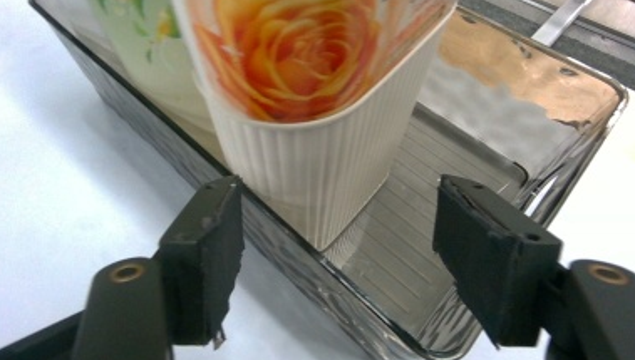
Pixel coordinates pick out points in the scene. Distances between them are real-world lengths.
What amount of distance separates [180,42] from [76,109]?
17.1cm

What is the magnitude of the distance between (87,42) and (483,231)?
19.3cm

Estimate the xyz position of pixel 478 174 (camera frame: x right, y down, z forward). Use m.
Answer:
(0.099, -0.003, 0.228)

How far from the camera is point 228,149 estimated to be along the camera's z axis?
0.117 meters

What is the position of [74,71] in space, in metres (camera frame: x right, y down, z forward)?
(-0.181, -0.081, 0.264)

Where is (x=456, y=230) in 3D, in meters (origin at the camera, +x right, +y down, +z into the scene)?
(0.035, 0.013, 0.092)

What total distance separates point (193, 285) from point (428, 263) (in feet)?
0.509

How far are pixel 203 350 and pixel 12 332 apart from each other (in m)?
0.096

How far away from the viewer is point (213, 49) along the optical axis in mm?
78

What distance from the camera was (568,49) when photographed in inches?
48.16

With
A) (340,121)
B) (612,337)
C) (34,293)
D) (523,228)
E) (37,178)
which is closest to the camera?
(612,337)

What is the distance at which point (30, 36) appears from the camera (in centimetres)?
28.2

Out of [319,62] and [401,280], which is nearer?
[319,62]

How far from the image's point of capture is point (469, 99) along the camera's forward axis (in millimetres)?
225

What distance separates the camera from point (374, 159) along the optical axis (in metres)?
0.161

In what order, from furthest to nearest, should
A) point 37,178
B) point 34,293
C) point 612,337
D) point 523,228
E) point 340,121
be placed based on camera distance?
point 37,178, point 34,293, point 340,121, point 523,228, point 612,337

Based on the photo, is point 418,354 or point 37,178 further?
point 37,178

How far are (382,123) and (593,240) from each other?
16.2 cm

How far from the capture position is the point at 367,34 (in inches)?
3.21

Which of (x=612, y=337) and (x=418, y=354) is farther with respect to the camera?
(x=418, y=354)

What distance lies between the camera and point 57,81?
0.259m

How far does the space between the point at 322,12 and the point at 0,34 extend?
341 millimetres

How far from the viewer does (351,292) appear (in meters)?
0.116
